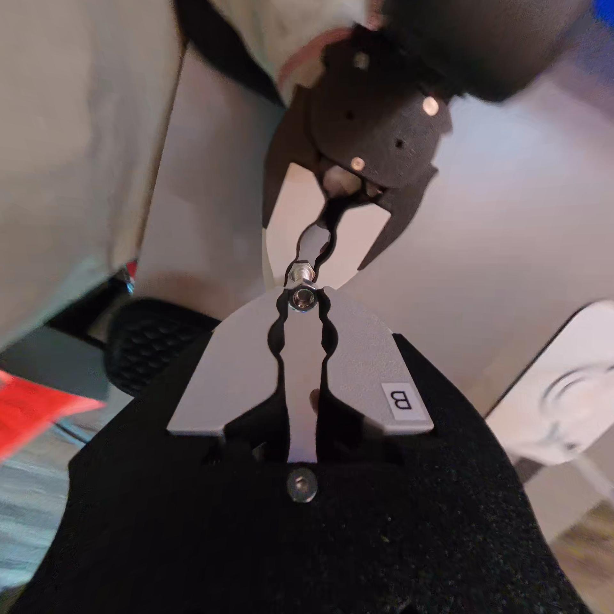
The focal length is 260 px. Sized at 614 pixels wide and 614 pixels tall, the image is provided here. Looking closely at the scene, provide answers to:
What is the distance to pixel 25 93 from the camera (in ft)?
0.451

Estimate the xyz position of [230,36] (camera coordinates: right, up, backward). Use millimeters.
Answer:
(-57, 201, -191)

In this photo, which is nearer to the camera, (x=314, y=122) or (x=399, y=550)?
(x=399, y=550)

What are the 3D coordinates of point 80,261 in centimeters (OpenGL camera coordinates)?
(-18.8, 3.8, -21.4)

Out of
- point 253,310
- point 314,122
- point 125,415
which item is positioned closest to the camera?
point 125,415

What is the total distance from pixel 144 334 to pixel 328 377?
0.260 m

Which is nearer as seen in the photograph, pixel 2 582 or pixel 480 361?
pixel 480 361

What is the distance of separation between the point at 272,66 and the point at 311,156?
0.086 metres

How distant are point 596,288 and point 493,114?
0.227 m

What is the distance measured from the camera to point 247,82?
20.9cm

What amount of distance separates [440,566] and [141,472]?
0.058 metres

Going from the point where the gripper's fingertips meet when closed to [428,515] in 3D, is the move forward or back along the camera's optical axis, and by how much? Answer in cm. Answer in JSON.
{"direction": "back", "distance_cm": 9.8}

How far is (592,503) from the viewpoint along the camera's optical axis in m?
0.423

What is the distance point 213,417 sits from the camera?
0.066m

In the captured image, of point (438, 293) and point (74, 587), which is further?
point (438, 293)

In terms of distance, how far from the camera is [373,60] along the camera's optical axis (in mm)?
120

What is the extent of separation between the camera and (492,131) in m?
0.232

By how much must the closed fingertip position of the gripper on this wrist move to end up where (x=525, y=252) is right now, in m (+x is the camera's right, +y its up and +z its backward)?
(0.232, 0.049, -0.128)

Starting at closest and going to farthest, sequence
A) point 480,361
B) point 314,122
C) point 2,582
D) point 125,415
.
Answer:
point 125,415
point 314,122
point 480,361
point 2,582

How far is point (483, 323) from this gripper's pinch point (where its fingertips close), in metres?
0.262

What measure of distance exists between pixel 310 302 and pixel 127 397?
30.9cm

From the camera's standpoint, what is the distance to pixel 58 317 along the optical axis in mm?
345

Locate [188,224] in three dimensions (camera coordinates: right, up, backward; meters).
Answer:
(-0.116, 0.081, -0.251)

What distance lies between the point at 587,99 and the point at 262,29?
0.924 feet

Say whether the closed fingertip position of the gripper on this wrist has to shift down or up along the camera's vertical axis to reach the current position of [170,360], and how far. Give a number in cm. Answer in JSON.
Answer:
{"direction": "down", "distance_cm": 6.7}

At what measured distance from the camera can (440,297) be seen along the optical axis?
0.288 meters

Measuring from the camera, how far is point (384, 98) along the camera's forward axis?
12.7cm
